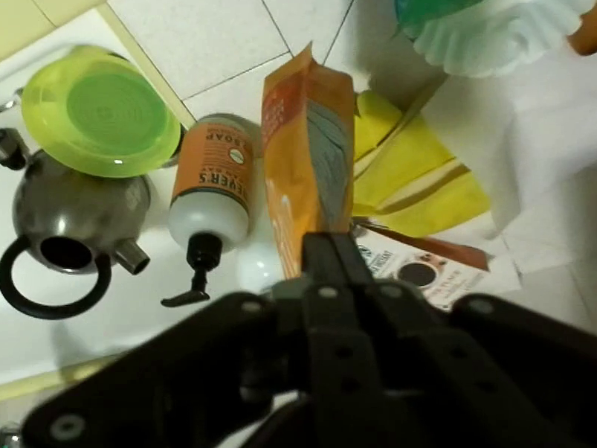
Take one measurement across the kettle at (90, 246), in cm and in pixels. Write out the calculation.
Real size ≈ 18.9 cm
Opposite edges: (14, 228), (149, 260)
Size in pixels = √((149 − 14)² + (260 − 228)²) = 139 px
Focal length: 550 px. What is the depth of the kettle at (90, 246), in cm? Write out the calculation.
Depth = focal length × real size / size in pixels = 550 × 18.9 / 139 = 74.8 cm
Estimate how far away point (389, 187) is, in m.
0.504
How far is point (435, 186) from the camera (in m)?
0.505
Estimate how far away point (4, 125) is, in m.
0.740
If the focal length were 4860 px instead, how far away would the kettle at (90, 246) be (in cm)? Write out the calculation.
Depth = focal length × real size / size in pixels = 4860 × 18.9 / 139 = 660.8 cm
